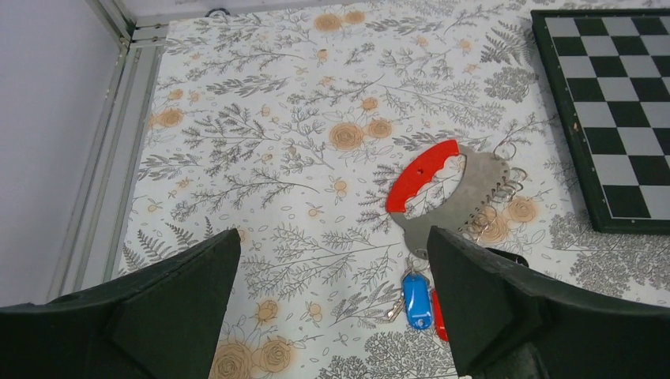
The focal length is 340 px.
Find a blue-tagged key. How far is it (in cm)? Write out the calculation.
Pixel: (415, 282)
Endpoints: (413, 271), (421, 328)
Size in pixels = sqrt((421 - 413)**2 + (328 - 271)**2) = 58 px
Real size ~ 5.1 cm
Depth = focal length * real size / size in pixels = 340 * 5.1 / 58 = 29.9 cm
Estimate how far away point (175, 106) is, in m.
0.432
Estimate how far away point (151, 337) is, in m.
0.078
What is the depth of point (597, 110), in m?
0.376
